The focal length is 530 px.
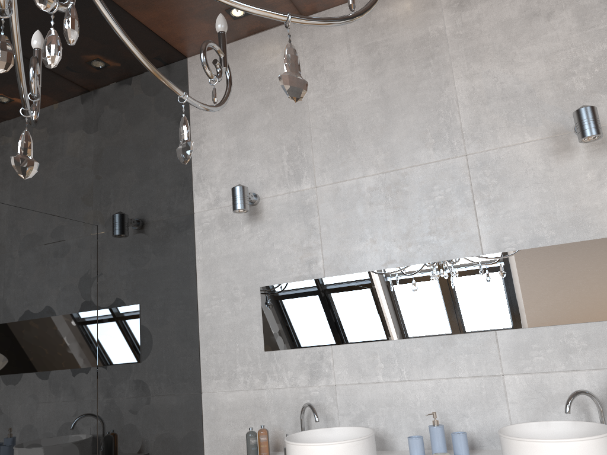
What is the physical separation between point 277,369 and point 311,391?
0.78 ft

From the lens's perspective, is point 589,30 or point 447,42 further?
point 447,42

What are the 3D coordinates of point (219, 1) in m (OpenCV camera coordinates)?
(-0.16, -0.43, 1.00)

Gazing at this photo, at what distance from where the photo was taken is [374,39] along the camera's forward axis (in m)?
3.12

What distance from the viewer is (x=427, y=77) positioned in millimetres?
2950

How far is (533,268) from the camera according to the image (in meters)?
2.56

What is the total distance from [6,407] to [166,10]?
2.33 meters

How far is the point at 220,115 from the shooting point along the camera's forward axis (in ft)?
11.4

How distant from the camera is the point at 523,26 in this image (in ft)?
9.14

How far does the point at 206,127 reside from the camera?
11.5 ft

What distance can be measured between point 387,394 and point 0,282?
1885mm

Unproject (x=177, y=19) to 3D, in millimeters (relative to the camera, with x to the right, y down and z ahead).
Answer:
(-781, -1292, 3259)

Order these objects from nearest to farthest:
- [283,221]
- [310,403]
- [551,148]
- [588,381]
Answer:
[588,381] → [551,148] → [310,403] → [283,221]

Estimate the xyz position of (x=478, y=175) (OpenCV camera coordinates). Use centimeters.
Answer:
(91, -27, 275)

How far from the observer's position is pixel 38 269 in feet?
7.45

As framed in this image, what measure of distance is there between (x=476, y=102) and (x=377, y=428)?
1798 mm

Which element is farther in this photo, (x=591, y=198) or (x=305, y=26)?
(x=305, y=26)

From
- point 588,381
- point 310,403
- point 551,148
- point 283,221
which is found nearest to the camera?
point 588,381

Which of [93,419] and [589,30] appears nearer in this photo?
[93,419]

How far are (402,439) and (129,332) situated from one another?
4.93 ft

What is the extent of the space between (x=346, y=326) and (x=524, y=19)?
190 centimetres

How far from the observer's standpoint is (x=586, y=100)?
2599mm

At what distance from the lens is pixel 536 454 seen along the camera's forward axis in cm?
203
